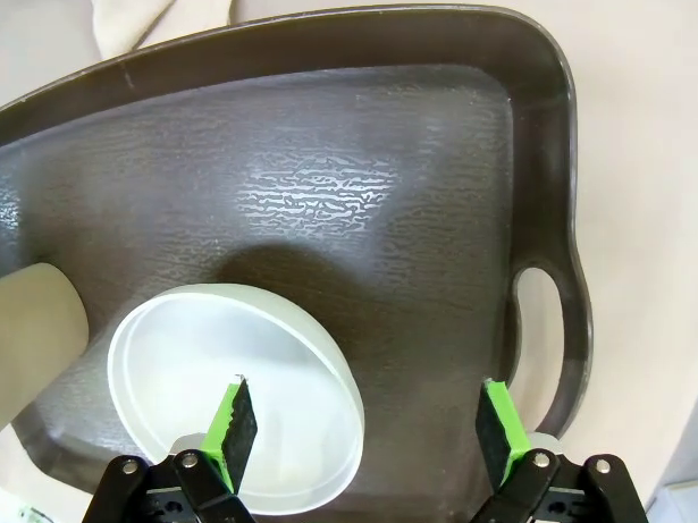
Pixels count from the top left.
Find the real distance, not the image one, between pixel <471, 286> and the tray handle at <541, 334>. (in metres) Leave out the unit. 0.043
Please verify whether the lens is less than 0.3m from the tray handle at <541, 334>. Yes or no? yes
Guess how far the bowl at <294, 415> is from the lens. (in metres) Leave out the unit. 0.194
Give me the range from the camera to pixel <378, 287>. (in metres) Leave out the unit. 0.183
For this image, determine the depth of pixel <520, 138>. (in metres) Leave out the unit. 0.152
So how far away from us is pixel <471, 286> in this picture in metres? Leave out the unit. 0.177
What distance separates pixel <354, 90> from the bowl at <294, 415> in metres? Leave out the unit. 0.154
